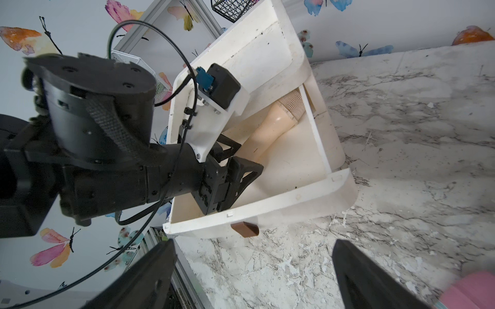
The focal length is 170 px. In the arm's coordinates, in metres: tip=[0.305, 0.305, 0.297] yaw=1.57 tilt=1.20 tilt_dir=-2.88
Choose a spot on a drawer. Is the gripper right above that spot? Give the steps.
Drawer: pixel (294, 197)
Where the gripper would land: (345, 283)
Offset right in the image ≈ 0.010 m (as if seen from straight overhead; perspective puts the point's pixel left of the landing spot)
Offset up in the image ≈ 0.051 m
Image right, in the arm's axes = (cos(yaw), sin(yaw)) = (cos(1.57), sin(1.57)) = (0.001, 1.000)
Image up, in the arm's axes = (-sin(yaw), cos(yaw)) = (-1.000, 0.001)
Move = offset right × image right + offset up × image up = 0.010 × (0.001, 1.000) + 0.051 × (-1.000, 0.001) = (-0.051, 0.010) m
Target = tip + move = (0.305, 0.305) + (-0.051, 0.010) = (0.254, 0.315) m
Distance to move = √((-0.051)² + 0.010²) = 0.052 m
Lined up (within 0.02 m)? 0.052 ≥ 0.02, so no
